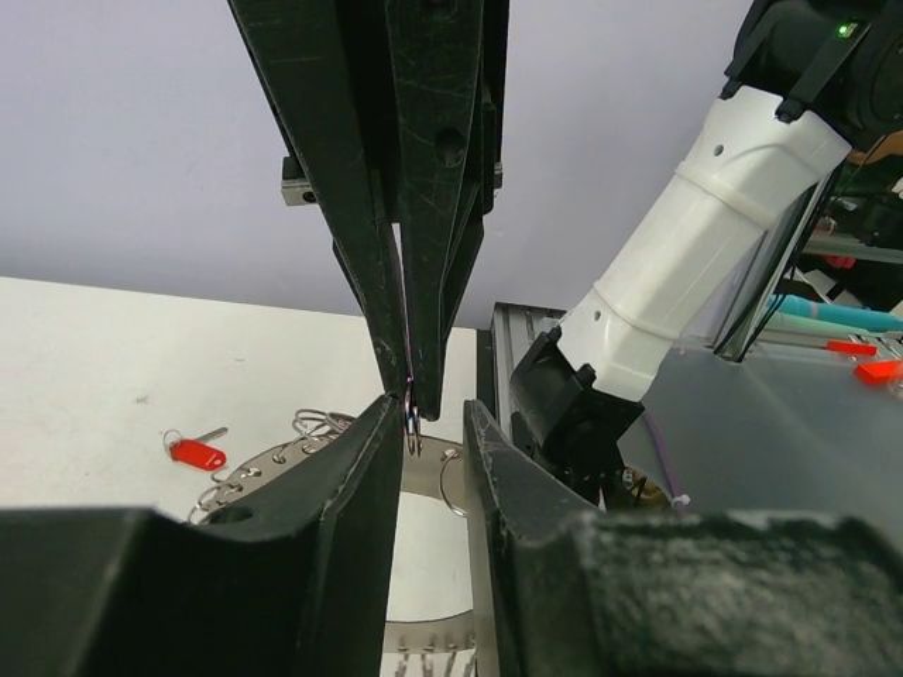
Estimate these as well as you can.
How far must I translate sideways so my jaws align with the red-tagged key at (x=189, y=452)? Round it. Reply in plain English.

Laterally, the red-tagged key at (x=189, y=452) lies away from the gripper tips by 22 centimetres left.

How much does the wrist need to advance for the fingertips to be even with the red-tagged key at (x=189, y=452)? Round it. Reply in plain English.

For the fingertips to be even with the red-tagged key at (x=189, y=452), the arm must advance 14 centimetres.

